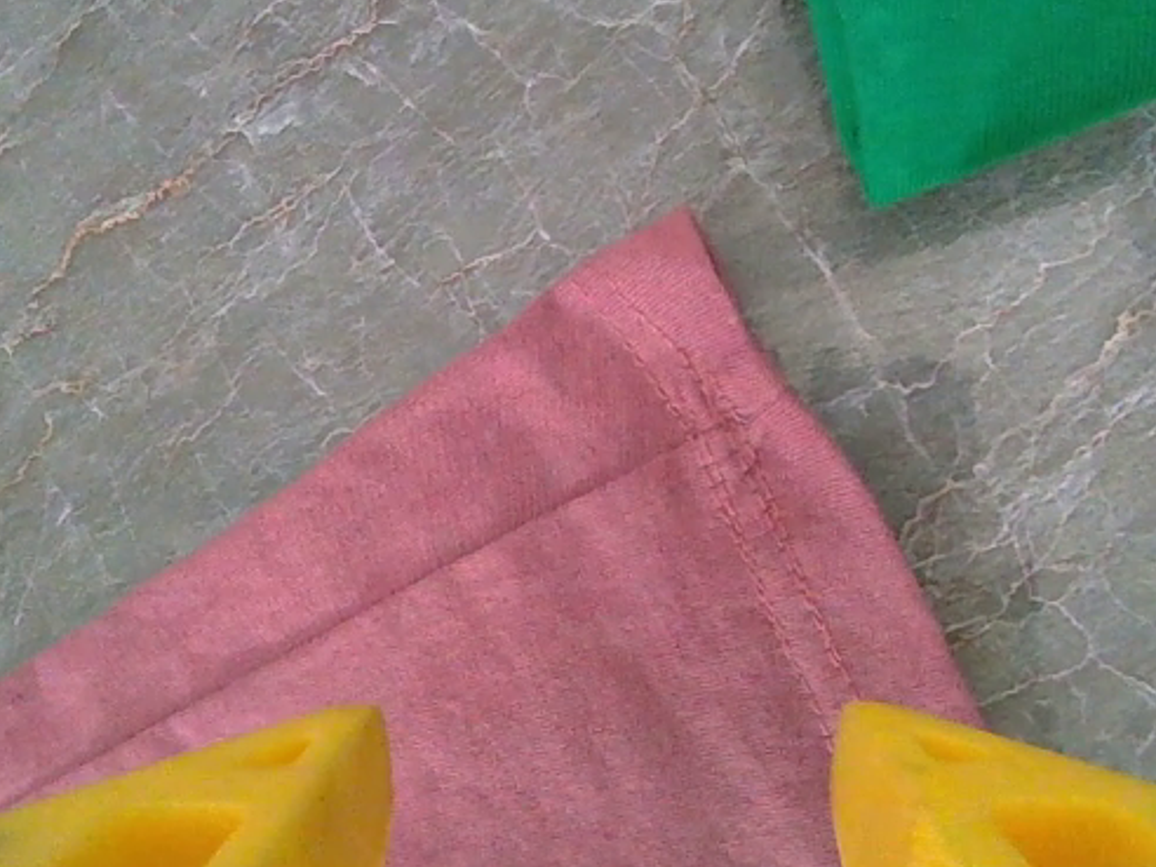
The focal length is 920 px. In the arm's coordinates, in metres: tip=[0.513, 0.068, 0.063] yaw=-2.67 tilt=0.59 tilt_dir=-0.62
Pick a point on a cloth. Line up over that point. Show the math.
Cloth: at (609, 583)
Going straight down, the gripper lands at: (689, 664)
Offset right in the picture ~ -0.012 m
Offset up in the picture ~ 0.011 m
Picture right, in the arm's axes = (cos(yaw), sin(yaw)) = (cos(-2.67), sin(-2.67)) = (-0.891, -0.454)
Picture up, in the arm's axes = (-sin(yaw), cos(yaw)) = (0.454, -0.891)
Move = offset right * picture right + offset up * picture up = -0.012 * (-0.891, -0.454) + 0.011 * (0.454, -0.891) = (0.016, -0.004) m
Target = tip + move = (0.513, 0.068) + (0.016, -0.004) = (0.529, 0.064) m
Distance to move = sqrt(0.016**2 + (-0.004)**2) = 0.016 m
Lined up before moving (within 0.02 m)? 0.016 < 0.02, so yes
